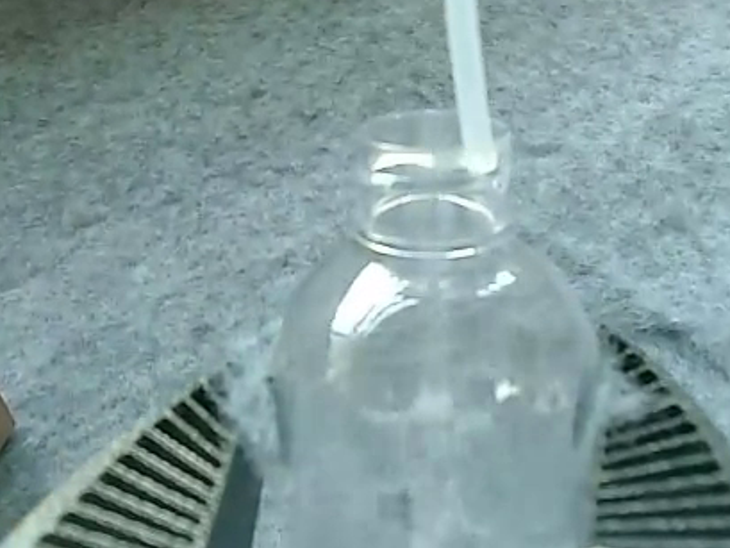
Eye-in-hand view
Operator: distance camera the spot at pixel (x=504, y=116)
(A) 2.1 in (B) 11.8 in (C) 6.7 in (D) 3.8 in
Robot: B
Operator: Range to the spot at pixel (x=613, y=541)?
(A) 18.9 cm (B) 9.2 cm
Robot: B
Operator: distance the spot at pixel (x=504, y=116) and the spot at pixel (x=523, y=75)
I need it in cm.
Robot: 2.7 cm
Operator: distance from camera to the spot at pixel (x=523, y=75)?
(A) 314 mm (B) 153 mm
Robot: A
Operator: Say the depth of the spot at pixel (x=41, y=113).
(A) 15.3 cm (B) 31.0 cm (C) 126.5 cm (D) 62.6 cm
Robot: B
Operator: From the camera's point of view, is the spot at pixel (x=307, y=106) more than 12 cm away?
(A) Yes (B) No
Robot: A
